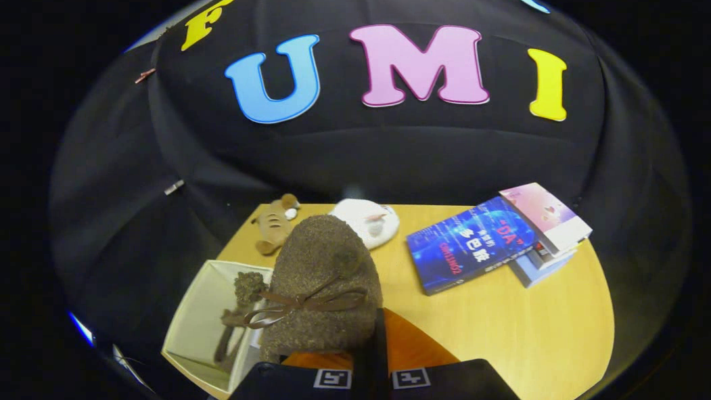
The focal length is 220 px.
### How far away from the viewer does the table at [529, 334] sit? Tell me briefly.
Around 9.3in.

### What distance is there between the spot at pixel [536, 254] and the spot at pixel [377, 371]? Tell me briefly.
Somewhere around 18.0in.

### The brown shoe at [323, 287] and the spot at pixel [442, 275]: which of them is farther from the lens? Tell me briefly.
The spot at pixel [442, 275], by depth.

### For this image, is the spot at pixel [266, 218] less than 10in away from the camera? Return a boolean.
False

